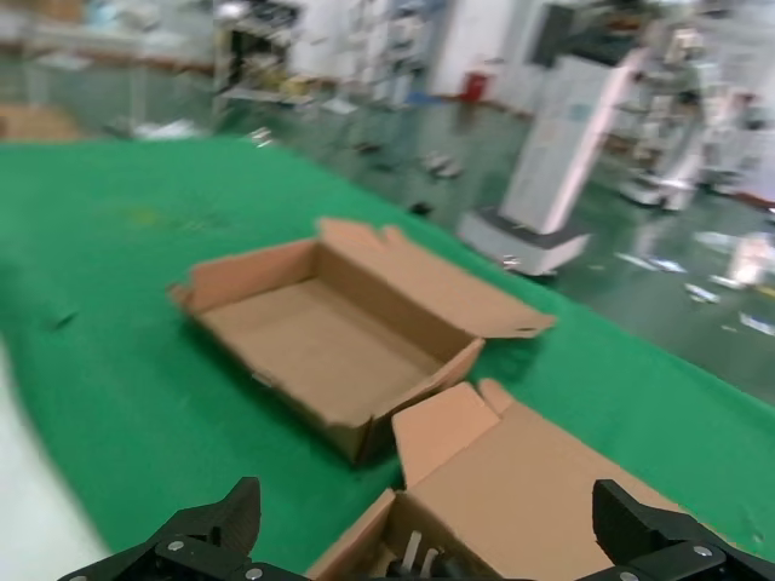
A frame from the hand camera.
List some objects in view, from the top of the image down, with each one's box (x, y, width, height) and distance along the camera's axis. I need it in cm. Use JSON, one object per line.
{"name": "white robot pedestal", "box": [458, 30, 184, 246], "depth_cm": 256.7}
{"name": "red bucket", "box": [460, 71, 30, 32], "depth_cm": 629.3}
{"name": "white robot pedestal", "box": [620, 162, 80, 49], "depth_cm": 473.7}
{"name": "open cardboard box", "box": [171, 219, 382, 243], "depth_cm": 55.0}
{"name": "open cardboard box", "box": [308, 381, 374, 200], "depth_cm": 35.5}

